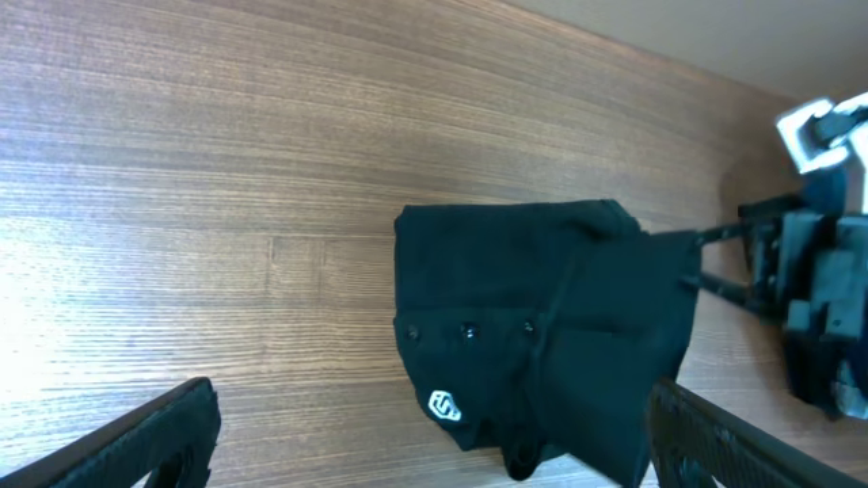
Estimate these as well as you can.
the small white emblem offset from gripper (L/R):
0.2 inches to the right
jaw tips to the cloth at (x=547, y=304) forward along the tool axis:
7.9 inches
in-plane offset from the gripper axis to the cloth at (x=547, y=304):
3.3 inches to the right / 4.3 inches down
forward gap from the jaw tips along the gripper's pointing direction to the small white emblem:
6.5 inches
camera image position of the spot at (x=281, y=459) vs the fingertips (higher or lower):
lower
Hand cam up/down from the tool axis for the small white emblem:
down
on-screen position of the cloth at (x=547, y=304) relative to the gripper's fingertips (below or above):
above
